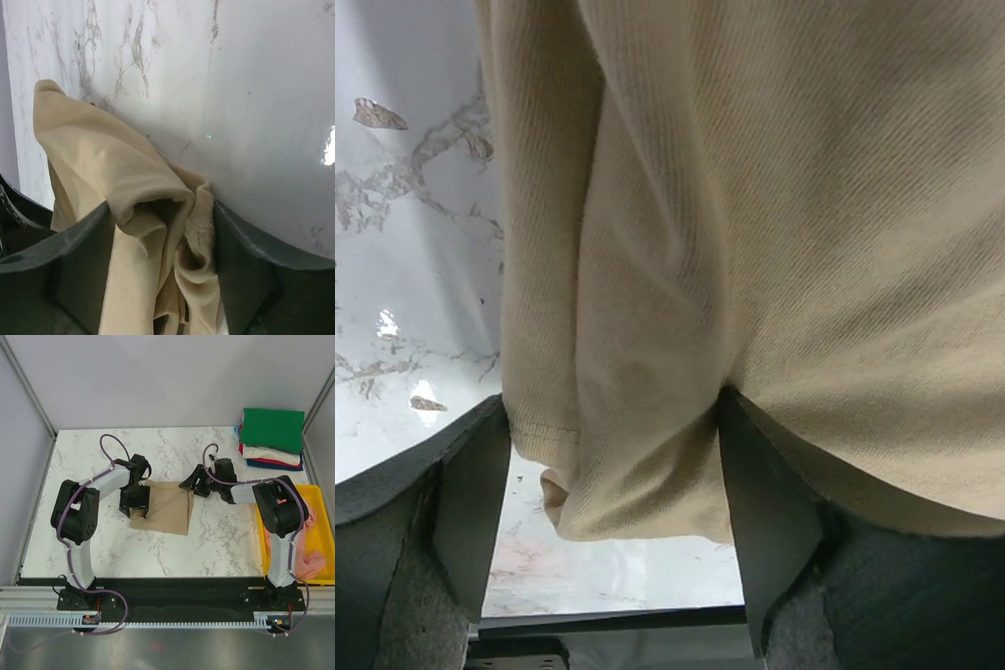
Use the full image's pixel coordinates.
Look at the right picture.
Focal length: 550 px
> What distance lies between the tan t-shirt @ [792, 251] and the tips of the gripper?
About 2.5 inches straight-line.
